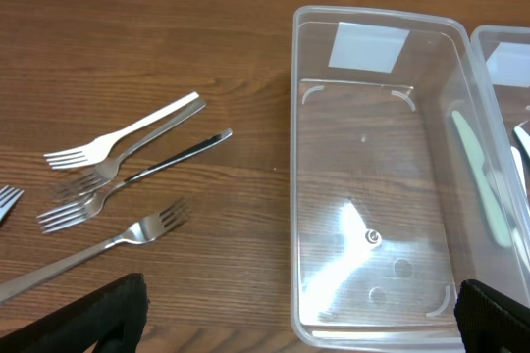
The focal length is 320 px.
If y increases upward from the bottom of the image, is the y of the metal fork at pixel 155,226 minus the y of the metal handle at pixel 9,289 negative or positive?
Positive.
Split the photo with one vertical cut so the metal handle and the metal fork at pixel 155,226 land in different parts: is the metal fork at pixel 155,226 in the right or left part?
Right.
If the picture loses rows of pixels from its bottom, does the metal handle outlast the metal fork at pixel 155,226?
No.
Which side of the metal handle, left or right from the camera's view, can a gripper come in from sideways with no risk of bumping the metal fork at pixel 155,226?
Left.
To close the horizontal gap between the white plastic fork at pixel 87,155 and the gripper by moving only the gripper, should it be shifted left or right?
Left.
